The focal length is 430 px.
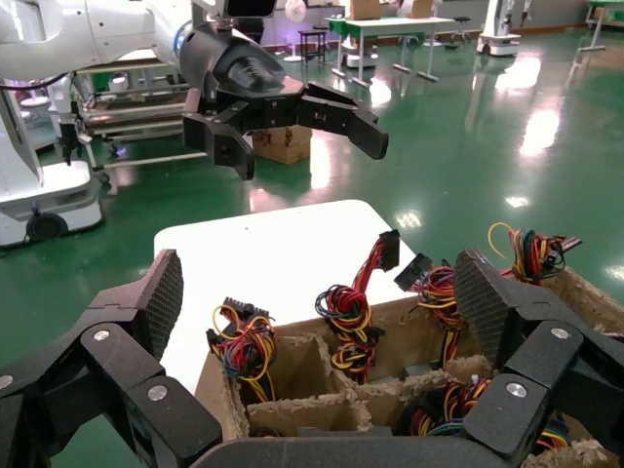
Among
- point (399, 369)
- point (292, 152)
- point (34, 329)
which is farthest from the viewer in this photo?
point (292, 152)

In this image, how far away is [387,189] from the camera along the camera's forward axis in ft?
7.870

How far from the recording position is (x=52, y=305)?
4.999ft

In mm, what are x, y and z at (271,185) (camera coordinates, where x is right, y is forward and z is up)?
(-236, 2444, 277)

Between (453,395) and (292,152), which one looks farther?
(292,152)

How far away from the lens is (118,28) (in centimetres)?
48.9

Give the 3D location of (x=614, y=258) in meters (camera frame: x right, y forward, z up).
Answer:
(1.276, 1.853, -0.105)

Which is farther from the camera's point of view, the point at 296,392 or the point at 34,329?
the point at 34,329

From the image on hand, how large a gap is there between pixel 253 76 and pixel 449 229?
1.852 meters

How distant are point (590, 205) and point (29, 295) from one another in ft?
8.583

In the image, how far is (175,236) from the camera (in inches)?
40.32

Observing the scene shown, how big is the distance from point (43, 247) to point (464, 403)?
78.79 inches

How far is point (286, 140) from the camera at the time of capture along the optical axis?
280.4 centimetres

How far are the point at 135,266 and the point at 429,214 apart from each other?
141.3 centimetres

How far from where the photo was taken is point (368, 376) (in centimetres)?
46.0

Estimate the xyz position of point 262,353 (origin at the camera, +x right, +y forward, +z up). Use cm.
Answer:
(-4.1, 34.4, -9.8)

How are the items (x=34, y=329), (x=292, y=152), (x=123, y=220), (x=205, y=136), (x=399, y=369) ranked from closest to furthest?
(x=205, y=136) < (x=399, y=369) < (x=34, y=329) < (x=123, y=220) < (x=292, y=152)

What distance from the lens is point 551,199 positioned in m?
2.291

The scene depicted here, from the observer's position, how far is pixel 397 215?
7.110ft

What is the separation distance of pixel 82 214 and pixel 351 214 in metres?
1.403

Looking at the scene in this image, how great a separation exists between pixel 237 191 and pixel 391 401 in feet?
6.914

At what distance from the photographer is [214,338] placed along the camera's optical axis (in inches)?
14.22

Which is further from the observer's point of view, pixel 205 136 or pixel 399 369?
pixel 399 369
